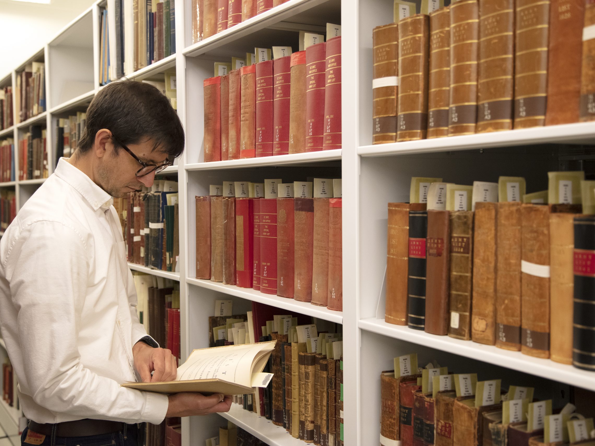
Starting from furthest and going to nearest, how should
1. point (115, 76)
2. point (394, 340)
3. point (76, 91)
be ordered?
point (76, 91) → point (115, 76) → point (394, 340)

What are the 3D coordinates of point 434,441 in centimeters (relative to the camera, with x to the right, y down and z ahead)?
(28, 45, 111)

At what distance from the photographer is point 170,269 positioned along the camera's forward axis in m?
2.07

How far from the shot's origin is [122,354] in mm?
1392

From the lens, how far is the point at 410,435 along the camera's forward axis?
117 cm

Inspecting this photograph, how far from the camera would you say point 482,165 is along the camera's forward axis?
1371 millimetres

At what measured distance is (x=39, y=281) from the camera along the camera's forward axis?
1170 mm

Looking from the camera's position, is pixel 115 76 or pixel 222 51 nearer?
pixel 222 51

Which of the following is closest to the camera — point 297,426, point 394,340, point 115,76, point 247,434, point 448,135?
point 448,135

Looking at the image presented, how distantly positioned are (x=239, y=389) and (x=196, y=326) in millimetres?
776

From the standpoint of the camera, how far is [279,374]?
1.60m

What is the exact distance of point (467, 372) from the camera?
4.52ft

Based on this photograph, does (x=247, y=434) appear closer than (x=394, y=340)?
No

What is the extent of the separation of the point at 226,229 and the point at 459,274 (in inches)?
35.2

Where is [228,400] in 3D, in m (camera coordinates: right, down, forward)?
(-0.19, 0.48, 1.44)

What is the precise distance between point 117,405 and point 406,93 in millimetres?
960

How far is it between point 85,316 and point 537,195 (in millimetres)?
1035

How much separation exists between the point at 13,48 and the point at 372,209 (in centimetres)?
522

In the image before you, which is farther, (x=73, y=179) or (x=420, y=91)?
(x=73, y=179)

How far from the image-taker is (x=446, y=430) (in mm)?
1086

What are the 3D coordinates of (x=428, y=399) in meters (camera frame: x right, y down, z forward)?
(0.27, 0.37, 1.12)

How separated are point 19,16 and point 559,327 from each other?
5742mm

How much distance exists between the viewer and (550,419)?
3.09ft
